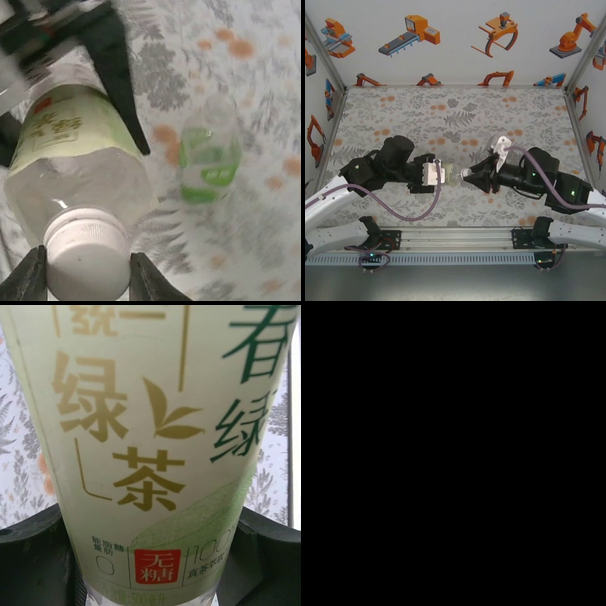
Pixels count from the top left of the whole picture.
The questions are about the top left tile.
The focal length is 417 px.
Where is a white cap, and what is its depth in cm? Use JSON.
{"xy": [88, 261], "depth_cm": 13.8}
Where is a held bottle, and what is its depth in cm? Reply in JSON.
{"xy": [74, 153], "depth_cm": 17.0}
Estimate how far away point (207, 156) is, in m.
0.419
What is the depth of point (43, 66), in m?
0.223
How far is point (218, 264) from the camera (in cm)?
47.6
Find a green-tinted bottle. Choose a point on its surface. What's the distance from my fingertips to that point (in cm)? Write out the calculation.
Where the fingertips would meet: at (91, 258), depth ≈ 14.9 cm
Green-tinted bottle: at (211, 155), depth ≈ 41.7 cm
Ahead = object depth − fingertip depth = 41.7 − 14.9 = 26.8 cm
Right of the fingertips ≈ 11.8 cm
Down from the fingertips ≈ -6.9 cm
Straight-line distance = √(ahead² + right² + down²) = √(26.8² + 11.8² + (-6.9)²) = 30.1 cm
